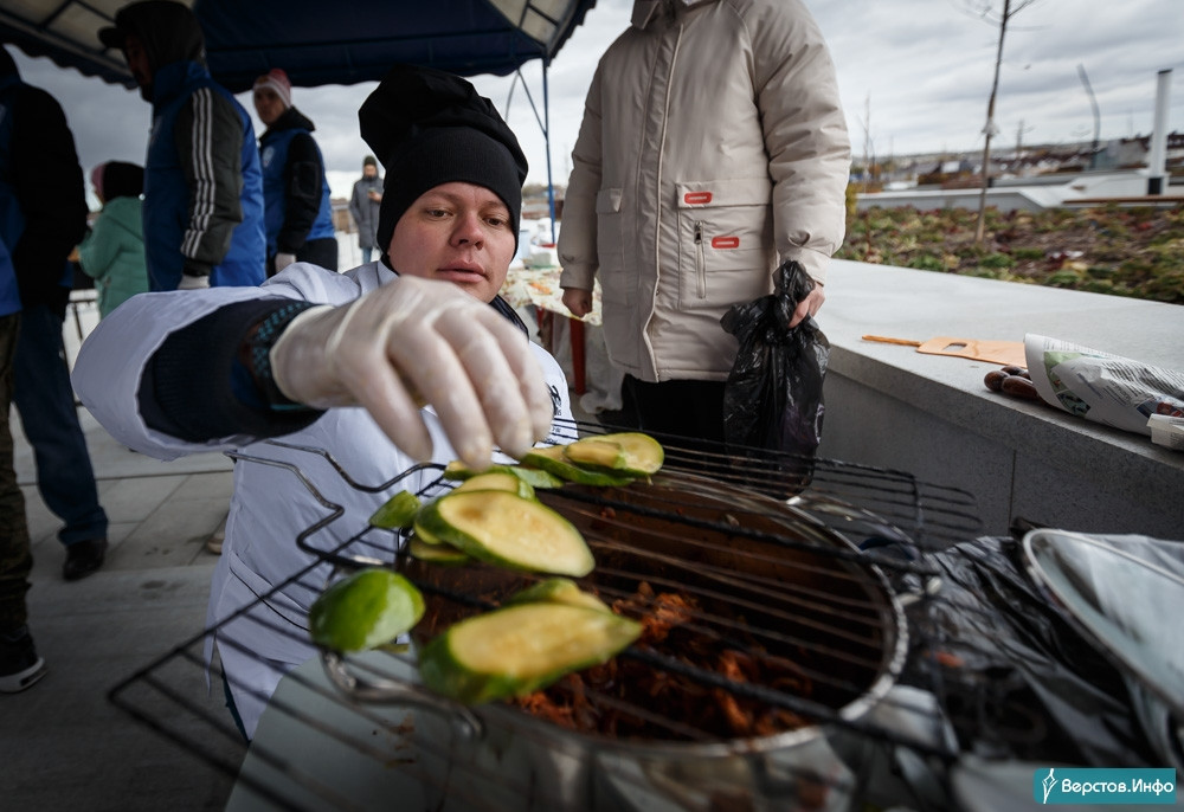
Prompt: 17 cm of clearance, enough for the black chef hat? Yes or no?
Response: No

Prompt: So how far away from us is the white latex glove seen at (420, 368) in this picture? A rough figure will do.
Response: About 51 cm

Prompt: How much is the distance from the jacket sleeve seen at (583, 199) to the zucchini slice seen at (521, 649)? A rough figure will do.
Response: About 128 cm

Prompt: How wide should I open the fingers to get around the white latex glove seen at (420, 368)? A rough figure will do.
Response: About 11 cm

Prompt: Let me check the distance from the white latex glove seen at (420, 368) to the black chef hat seen at (438, 141). A rough figure will do.
Response: About 57 cm

